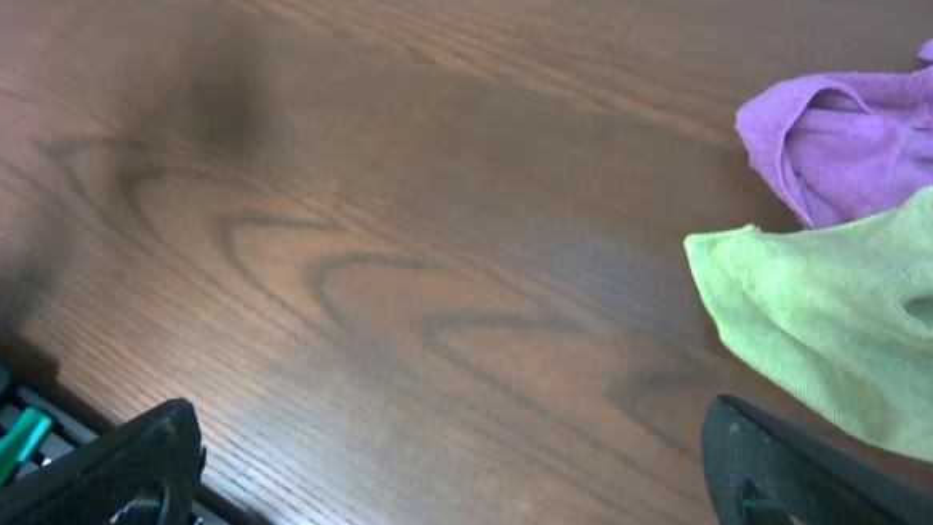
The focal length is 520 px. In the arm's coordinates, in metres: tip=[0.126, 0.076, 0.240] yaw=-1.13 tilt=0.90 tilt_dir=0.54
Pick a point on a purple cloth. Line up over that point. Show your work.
Purple cloth: pixel (852, 135)
Going straight down, the gripper lands at: (496, 489)
Gap right in the image: about 0.248 m
Gap up in the image: about 0.214 m
Image right, in the arm's axes = (cos(yaw), sin(yaw)) = (cos(-1.13), sin(-1.13)) = (0.427, -0.904)
Image up, in the arm's axes = (-sin(yaw), cos(yaw)) = (0.904, 0.427)
Move = gap right * image right + gap up * image up = 0.248 * (0.427, -0.904) + 0.214 * (0.904, 0.427) = (0.299, -0.133) m
Goal = tip + move = (0.126, 0.076) + (0.299, -0.133) = (0.425, -0.057) m
Length of the move = sqrt(0.299^2 + (-0.133)^2) = 0.327 m
Lined up before the move (within 0.02 m)? 0.327 >= 0.02, so no
